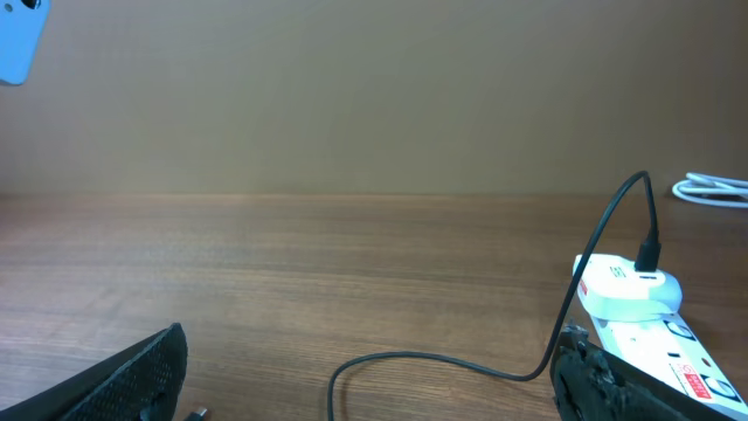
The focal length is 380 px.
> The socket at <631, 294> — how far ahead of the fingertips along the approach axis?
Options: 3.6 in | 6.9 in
6.9 in
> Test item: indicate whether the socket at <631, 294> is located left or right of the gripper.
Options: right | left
right
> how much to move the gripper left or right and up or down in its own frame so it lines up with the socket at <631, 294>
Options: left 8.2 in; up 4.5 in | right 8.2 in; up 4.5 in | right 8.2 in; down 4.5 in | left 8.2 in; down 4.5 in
right 8.2 in; down 4.5 in
